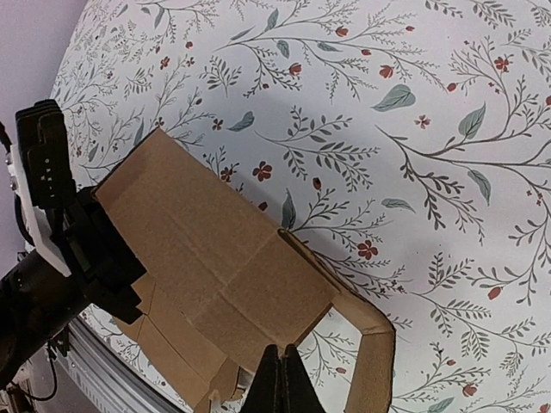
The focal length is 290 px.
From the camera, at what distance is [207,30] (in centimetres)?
28.1

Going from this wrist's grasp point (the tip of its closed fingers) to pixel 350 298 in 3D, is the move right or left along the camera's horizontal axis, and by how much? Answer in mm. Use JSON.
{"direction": "right", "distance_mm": 33}

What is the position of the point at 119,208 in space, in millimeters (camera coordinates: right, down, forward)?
(-88, 2, 148)

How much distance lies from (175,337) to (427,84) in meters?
0.32

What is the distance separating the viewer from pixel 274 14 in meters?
0.25

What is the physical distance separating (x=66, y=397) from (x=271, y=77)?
0.70 m

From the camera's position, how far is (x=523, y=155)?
156 mm

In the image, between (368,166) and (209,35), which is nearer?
(368,166)

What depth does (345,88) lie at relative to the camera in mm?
215

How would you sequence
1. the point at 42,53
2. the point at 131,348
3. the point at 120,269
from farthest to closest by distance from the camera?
the point at 42,53 > the point at 131,348 > the point at 120,269

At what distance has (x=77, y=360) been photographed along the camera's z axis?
37.8 centimetres

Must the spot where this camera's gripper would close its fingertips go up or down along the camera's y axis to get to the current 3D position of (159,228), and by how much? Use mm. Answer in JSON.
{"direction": "up", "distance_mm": 41}

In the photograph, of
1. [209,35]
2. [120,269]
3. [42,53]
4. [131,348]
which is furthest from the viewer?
[42,53]

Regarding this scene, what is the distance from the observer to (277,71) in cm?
24.2

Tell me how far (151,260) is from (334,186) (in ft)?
0.46

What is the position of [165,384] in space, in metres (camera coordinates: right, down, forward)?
(-0.130, 0.210, 0.283)

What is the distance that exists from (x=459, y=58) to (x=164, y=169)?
225 millimetres

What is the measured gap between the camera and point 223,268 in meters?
0.13

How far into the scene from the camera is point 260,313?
122 mm

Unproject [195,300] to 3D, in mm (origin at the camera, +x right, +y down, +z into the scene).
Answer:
(-36, 42, 122)

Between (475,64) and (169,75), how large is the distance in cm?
30.7

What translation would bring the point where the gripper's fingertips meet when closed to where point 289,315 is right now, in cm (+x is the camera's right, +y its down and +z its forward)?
(0.5, -0.4, 3.1)

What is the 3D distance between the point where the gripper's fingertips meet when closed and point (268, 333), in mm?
28

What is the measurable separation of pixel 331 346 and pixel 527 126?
0.23 m

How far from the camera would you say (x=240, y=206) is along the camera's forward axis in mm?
137

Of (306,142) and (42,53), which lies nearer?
(306,142)

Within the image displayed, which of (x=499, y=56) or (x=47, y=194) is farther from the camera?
(x=499, y=56)
